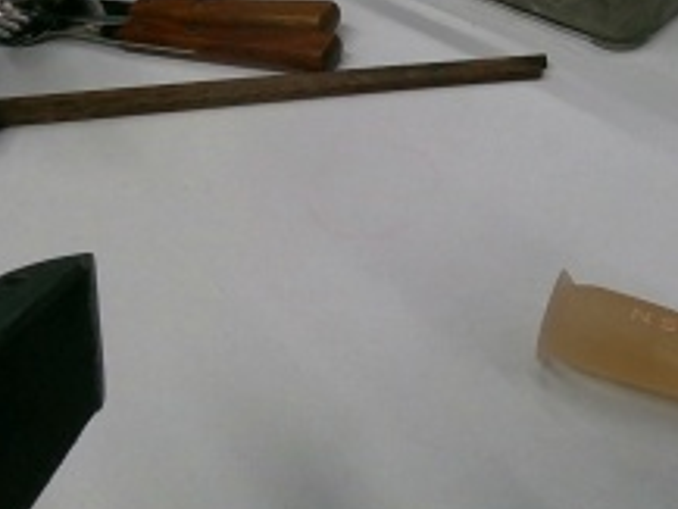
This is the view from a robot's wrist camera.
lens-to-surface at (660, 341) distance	0.139m
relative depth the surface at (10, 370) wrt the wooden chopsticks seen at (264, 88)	-0.168m
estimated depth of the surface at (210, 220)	0.204m
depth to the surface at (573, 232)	0.176m
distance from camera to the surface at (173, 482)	0.151m
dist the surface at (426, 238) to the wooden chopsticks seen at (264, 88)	0.092m
